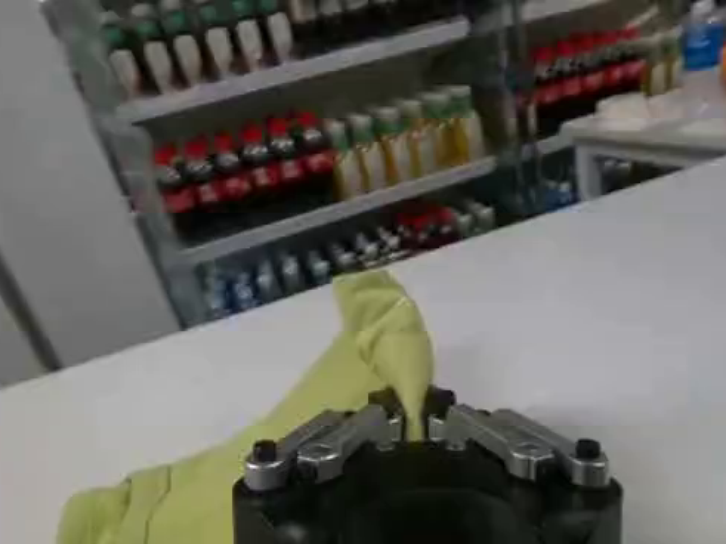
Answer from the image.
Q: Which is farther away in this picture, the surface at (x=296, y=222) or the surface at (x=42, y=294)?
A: The surface at (x=42, y=294)
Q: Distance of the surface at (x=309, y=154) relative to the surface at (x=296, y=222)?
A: 0.6 ft
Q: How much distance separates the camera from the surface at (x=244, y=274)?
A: 4.7 ft
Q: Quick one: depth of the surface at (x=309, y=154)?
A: 4.1 ft
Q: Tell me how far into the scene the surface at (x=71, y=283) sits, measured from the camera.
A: 5.8 ft
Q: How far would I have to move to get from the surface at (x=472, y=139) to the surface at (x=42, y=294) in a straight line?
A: 5.1 ft
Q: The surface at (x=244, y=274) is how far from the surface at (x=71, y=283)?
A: 2.5 ft
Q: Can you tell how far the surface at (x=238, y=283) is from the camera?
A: 4.6 ft
